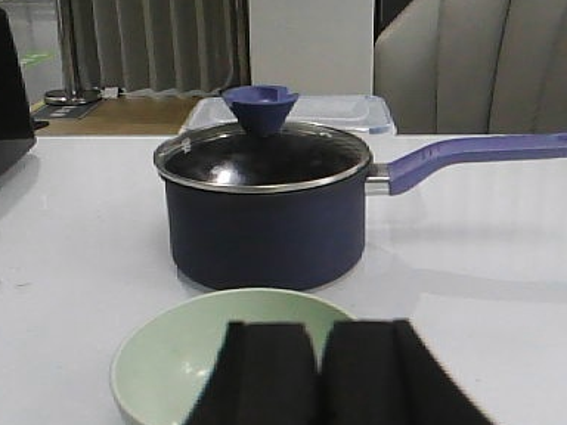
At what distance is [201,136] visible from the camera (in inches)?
23.68

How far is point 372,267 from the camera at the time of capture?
1.922ft

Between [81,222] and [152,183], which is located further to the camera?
[152,183]

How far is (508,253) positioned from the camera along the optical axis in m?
0.605

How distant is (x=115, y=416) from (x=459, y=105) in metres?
1.307

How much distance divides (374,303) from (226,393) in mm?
448

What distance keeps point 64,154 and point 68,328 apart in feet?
1.307

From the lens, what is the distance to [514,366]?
1.504 ft

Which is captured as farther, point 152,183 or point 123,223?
point 152,183

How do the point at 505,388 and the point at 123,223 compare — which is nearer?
the point at 505,388

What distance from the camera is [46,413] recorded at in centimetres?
43.0

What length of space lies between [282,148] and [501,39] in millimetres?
1121

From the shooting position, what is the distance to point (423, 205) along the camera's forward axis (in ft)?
2.308

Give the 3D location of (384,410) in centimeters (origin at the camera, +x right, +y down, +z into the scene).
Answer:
(1.3, 2.5, 9.4)

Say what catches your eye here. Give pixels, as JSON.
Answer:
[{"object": "clear box", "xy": [346, 111]}]

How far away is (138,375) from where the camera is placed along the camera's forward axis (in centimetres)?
40.6

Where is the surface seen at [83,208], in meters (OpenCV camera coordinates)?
(-0.194, -0.004, 0.714)

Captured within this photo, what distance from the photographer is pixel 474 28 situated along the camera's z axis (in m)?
1.547
